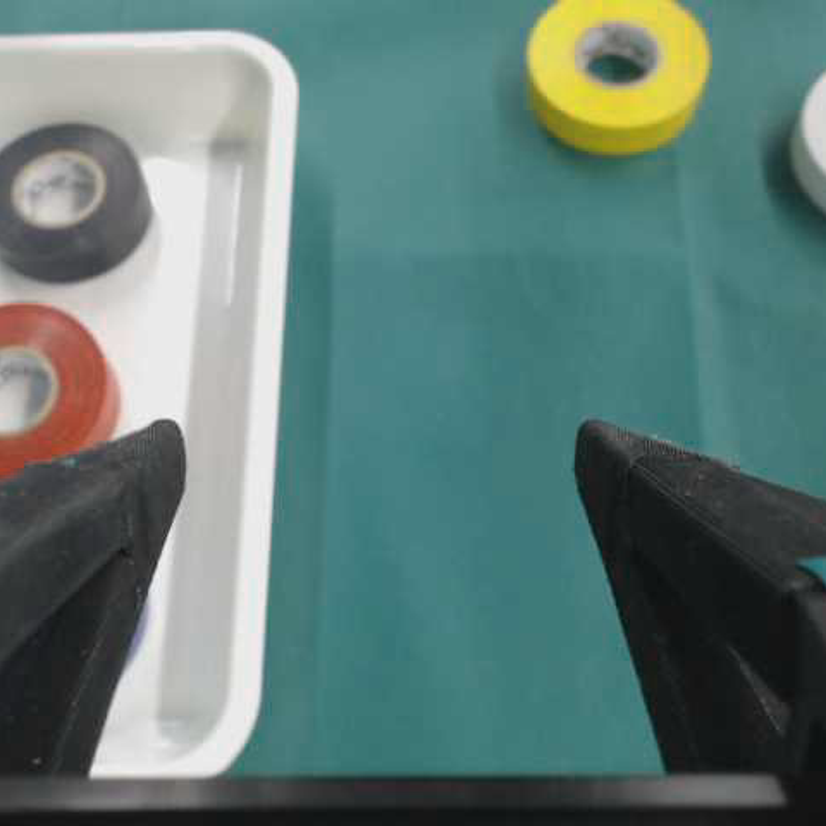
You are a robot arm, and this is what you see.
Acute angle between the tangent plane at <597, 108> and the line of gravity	89°
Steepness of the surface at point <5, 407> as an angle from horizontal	14°
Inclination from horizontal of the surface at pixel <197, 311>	0°
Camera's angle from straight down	23°
